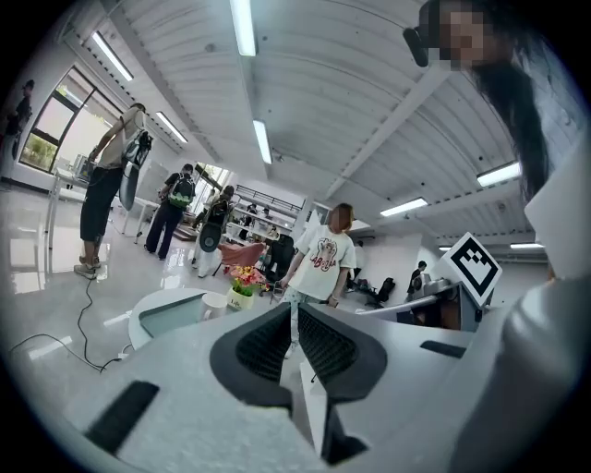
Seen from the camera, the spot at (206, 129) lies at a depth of 2.6 metres.
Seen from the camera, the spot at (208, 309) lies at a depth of 0.3 metres.
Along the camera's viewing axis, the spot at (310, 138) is 2.2 metres out.
